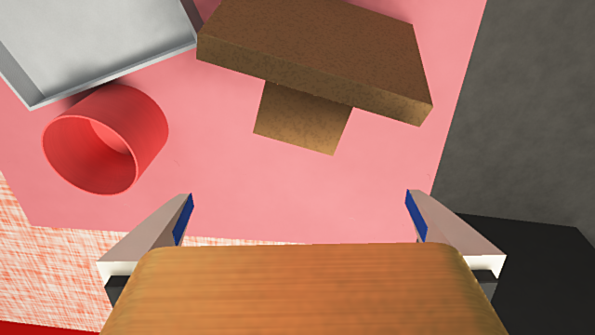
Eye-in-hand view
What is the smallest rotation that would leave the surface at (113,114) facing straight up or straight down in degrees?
90°.
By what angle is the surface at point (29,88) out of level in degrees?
90°.
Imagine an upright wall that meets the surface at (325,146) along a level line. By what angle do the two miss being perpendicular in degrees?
0°.
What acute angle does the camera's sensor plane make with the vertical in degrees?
56°.
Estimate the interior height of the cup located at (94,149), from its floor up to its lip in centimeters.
6.0 centimeters.
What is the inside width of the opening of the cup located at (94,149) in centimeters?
7.0 centimeters.
